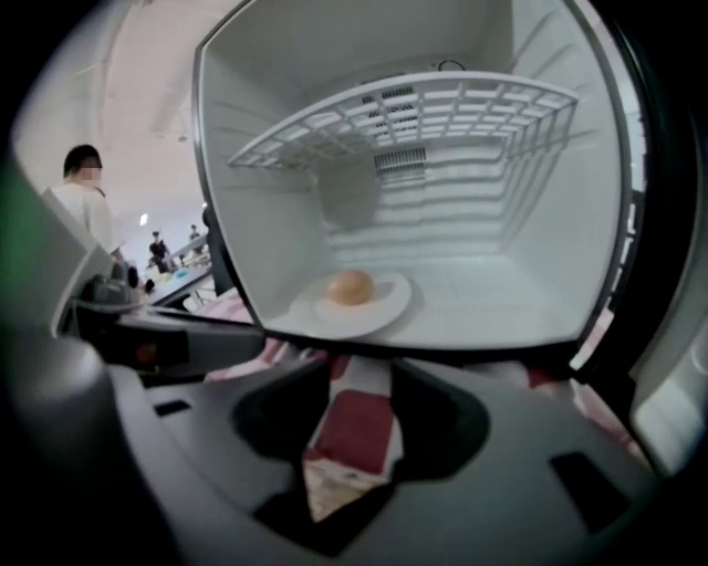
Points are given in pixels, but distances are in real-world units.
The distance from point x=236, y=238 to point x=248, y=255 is 27 millimeters.
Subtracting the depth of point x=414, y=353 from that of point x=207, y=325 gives -67 millimeters.
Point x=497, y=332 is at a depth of 124 millimeters.
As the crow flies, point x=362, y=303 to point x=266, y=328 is 143 millimeters.
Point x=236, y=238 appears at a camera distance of 169 millimeters.
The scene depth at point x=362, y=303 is 199 millimeters.
